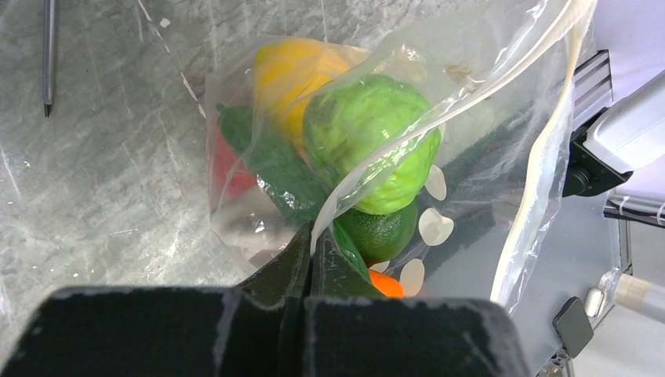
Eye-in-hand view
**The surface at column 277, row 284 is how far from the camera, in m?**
0.081

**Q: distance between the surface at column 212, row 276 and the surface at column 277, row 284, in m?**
0.260

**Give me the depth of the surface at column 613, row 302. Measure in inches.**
28.1

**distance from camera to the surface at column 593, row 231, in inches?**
25.8

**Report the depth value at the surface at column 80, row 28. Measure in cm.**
23.7

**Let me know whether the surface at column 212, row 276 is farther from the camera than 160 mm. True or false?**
True.

